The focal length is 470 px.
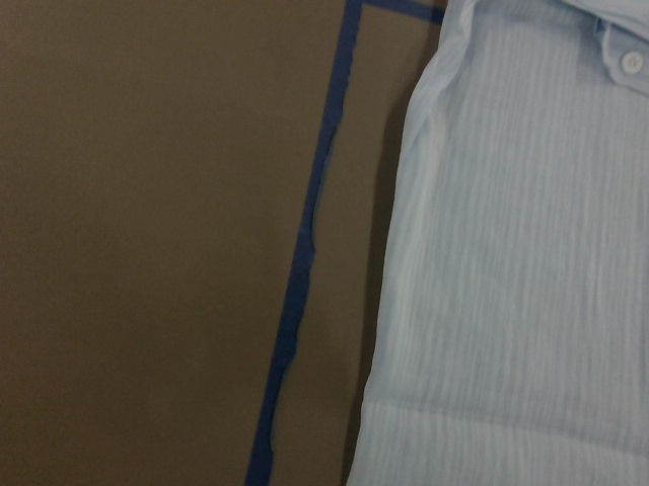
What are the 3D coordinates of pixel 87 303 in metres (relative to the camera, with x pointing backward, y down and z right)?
(-0.196, 0.024, -0.099)

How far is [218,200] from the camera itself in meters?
0.213

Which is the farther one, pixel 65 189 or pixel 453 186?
pixel 453 186

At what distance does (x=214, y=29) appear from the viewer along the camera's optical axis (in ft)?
0.755

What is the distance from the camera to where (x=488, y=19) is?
0.255 metres

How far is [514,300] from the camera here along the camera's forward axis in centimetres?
22.5

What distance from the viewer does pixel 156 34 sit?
225 mm

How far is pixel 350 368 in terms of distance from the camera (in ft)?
0.682

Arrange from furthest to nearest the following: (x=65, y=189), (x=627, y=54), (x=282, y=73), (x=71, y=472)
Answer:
(x=627, y=54) → (x=282, y=73) → (x=65, y=189) → (x=71, y=472)

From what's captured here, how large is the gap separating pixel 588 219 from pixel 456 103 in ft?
0.294

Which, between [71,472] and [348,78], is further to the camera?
[348,78]

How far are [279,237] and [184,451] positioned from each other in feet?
0.319

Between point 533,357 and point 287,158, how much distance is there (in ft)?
0.489

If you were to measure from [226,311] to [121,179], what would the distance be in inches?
2.95

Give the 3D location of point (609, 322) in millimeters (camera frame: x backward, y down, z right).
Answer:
(-232, 38, 140)

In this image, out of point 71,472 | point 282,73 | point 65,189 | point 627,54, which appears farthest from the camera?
point 627,54

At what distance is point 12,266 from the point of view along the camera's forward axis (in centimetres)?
19.5

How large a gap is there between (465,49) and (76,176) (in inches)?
7.88

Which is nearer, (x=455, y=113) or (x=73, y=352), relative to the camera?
(x=73, y=352)

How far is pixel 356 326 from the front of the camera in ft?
0.696

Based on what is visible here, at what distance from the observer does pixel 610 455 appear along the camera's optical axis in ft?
0.713

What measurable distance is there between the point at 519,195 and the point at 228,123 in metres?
0.147

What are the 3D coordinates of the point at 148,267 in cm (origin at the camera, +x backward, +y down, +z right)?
(-20.3, 0.9, -7.6)
